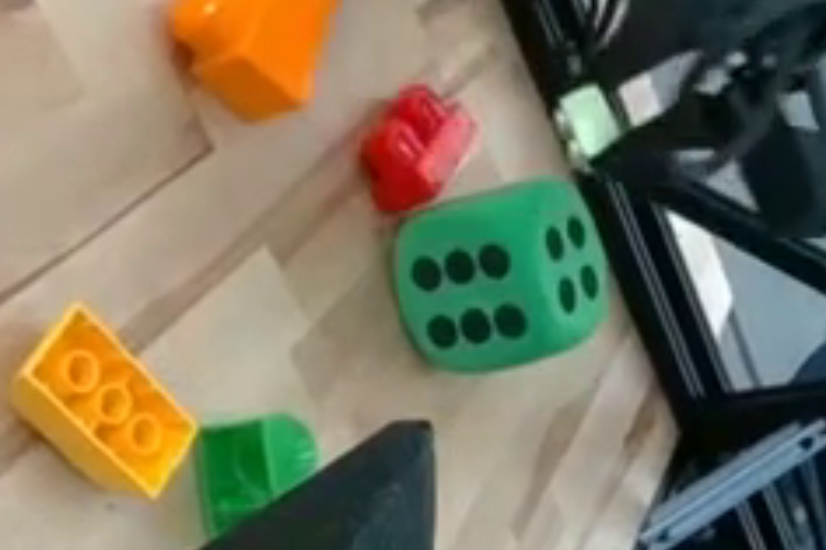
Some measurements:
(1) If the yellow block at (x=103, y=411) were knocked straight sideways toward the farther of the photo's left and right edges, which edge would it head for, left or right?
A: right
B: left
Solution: A: right
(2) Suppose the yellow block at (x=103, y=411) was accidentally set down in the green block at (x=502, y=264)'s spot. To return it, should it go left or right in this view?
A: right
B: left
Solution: B: left
